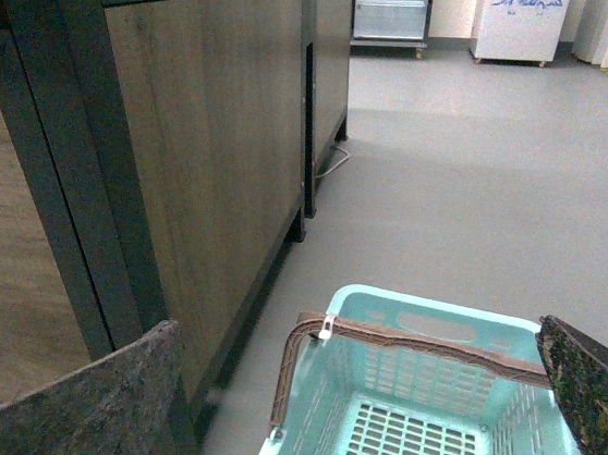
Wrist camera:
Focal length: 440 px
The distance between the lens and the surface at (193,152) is 18.2 in.
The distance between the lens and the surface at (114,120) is 12.5 in.
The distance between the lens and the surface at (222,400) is 27.1 in.
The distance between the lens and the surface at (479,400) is 24.1 in.
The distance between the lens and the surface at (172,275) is 17.3 in.
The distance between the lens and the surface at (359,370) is 25.8 in.
